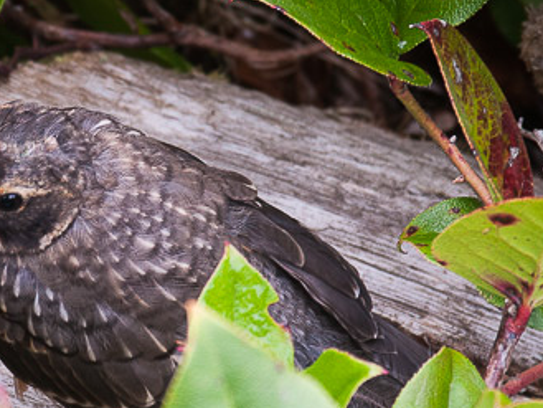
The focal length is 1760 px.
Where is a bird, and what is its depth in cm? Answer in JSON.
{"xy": [132, 271], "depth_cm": 42.5}
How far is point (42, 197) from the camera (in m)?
0.43
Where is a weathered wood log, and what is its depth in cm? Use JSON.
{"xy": [296, 174], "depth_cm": 48.4}
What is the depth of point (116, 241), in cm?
42.8
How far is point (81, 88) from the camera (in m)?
0.49
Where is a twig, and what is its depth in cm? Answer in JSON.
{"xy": [157, 40], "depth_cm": 50.8}
